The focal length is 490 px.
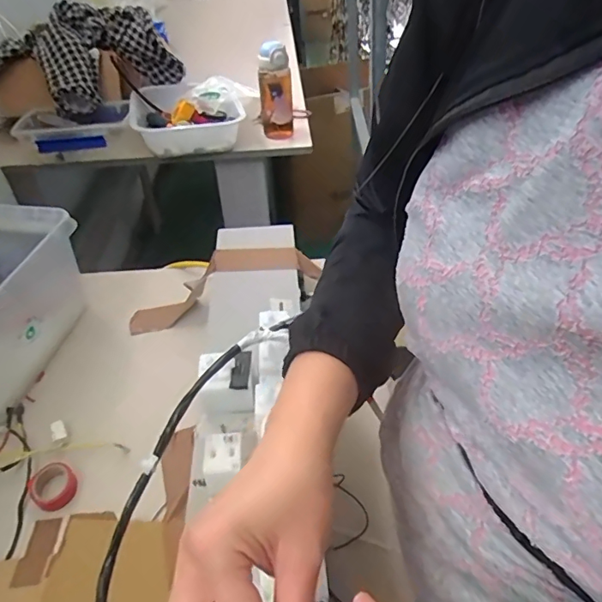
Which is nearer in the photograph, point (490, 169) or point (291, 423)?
point (490, 169)

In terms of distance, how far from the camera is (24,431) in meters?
0.55

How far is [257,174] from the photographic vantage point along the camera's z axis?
122.3 centimetres

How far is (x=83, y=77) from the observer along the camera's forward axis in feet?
3.79

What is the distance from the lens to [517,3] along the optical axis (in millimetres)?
201

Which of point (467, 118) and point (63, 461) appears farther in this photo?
point (63, 461)

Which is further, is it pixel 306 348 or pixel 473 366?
pixel 306 348

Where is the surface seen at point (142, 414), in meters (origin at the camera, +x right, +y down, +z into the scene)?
(-0.185, 0.133, 0.569)

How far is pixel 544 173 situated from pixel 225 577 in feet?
0.74

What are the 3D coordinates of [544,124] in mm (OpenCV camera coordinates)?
(102, -74, 203)

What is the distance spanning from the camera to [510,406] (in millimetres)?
218

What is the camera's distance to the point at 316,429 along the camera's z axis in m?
0.28

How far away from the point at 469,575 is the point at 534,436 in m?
0.16

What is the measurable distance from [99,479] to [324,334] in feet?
1.10

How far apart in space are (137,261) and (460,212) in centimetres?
248.1

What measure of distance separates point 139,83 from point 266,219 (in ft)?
1.56

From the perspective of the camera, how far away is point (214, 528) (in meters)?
0.24

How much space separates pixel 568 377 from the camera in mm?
197

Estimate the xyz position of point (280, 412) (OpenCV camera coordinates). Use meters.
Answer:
(-0.012, 0.068, 0.300)

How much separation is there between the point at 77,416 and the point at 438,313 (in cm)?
47.7

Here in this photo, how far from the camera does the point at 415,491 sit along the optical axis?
349 millimetres

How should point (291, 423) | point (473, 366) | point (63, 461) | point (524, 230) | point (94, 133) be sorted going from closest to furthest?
point (524, 230) → point (473, 366) → point (291, 423) → point (63, 461) → point (94, 133)

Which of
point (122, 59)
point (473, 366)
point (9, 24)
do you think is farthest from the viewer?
point (9, 24)
